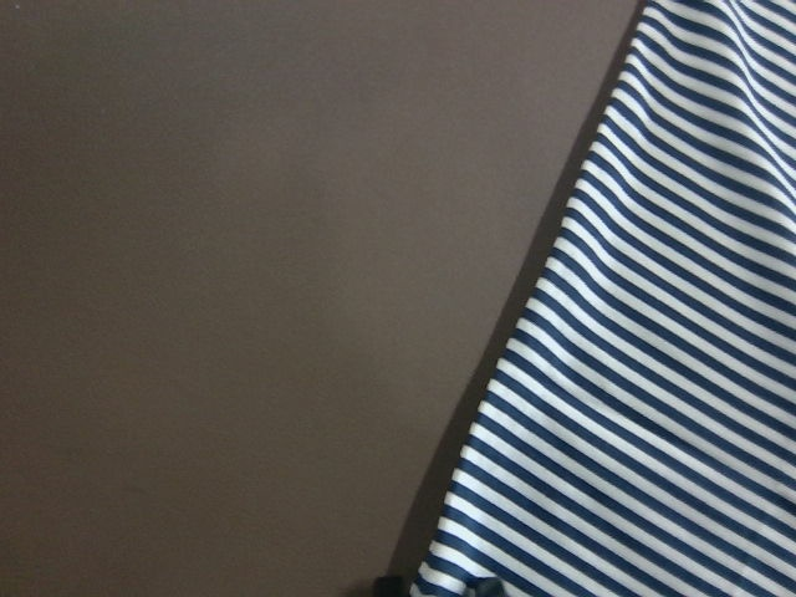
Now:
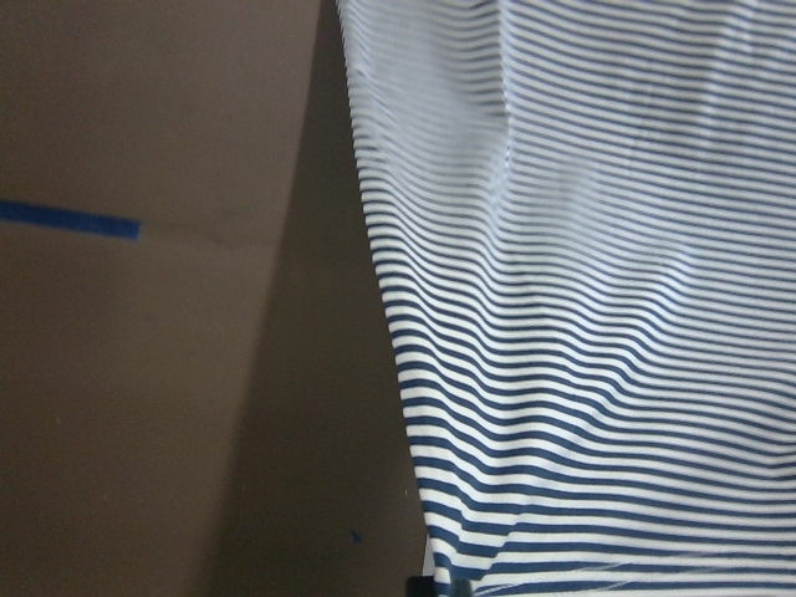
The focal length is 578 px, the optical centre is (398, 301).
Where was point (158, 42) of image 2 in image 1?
[61, 316]
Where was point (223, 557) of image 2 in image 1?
out of view
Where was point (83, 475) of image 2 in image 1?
out of view
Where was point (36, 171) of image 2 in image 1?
out of view
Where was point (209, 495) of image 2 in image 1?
out of view
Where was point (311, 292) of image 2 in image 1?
out of view
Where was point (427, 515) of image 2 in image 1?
moved
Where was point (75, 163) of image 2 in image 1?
out of view
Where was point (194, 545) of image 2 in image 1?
out of view
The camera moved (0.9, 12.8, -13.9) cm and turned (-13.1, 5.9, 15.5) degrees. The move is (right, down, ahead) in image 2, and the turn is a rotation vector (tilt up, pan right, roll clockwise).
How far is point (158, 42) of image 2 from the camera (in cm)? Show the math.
Match in image 1: (61, 316)
Lens distortion: small
Corrected for the turn = (61, 316) rotated by (13.1, -5.9, -15.5) degrees = (-25, 286)
Shift in y = 286 − 42 = 244 px
Pixels from centre = 286 − 301 = -15 px
Depth = (focal length × move down − pixels from centre × move ahead) ÷ shift = (578 × 12.8 − (-15) × (-13.9)) ÷ 244 = (7398.4 − 208.5) ÷ 244 = 7189.9 ÷ 244 = 29.5 cm
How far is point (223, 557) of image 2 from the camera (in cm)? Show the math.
Match in image 1: out of view, so can't triangulate
Estimated depth ≈ 30.6 cm
